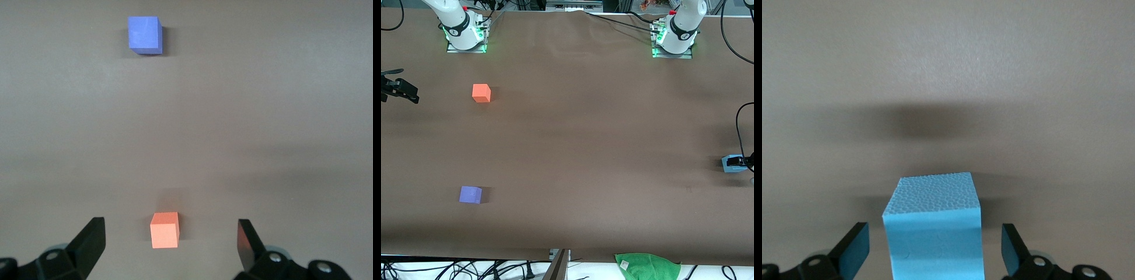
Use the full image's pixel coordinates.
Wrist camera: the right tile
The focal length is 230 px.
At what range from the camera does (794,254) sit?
20.3 centimetres

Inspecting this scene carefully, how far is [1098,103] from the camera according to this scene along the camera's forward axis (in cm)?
17.5

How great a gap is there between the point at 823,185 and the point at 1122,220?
0.862ft

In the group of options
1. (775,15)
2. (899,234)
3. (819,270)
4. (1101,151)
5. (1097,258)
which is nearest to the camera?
(819,270)

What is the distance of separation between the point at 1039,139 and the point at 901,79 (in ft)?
0.382

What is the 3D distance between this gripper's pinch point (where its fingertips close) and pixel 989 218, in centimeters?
5.8

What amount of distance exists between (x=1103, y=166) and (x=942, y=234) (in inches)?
5.82

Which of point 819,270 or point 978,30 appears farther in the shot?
point 978,30

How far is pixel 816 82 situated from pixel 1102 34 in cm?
21.2

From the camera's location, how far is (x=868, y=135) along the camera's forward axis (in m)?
0.177

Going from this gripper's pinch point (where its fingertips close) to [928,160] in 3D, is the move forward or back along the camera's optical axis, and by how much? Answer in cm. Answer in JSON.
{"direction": "forward", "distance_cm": 1.9}

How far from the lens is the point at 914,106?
0.172 meters

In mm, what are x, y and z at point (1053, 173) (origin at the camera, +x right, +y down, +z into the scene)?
(87, 25, 188)

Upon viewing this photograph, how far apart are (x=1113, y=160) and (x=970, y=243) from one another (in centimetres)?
14.2

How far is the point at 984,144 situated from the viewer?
0.181 metres

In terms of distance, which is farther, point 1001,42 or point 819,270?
point 1001,42

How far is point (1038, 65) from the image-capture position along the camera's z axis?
0.546ft

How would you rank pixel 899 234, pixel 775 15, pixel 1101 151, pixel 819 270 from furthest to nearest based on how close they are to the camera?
pixel 1101 151 → pixel 775 15 → pixel 899 234 → pixel 819 270

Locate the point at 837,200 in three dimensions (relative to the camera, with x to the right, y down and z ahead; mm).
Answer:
(-96, 49, 190)

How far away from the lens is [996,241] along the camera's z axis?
0.204 m

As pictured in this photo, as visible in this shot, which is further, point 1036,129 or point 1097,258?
point 1097,258

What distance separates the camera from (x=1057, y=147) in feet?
0.600

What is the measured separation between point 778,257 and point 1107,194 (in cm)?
29.7

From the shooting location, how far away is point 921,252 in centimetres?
13.7

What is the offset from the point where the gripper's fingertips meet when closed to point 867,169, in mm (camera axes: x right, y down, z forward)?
(-58, -40, 20)

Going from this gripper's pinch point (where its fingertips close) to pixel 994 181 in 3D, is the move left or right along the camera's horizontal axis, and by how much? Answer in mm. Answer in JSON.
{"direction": "right", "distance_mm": 47}

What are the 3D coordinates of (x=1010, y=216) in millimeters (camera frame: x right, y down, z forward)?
(53, 65, 199)
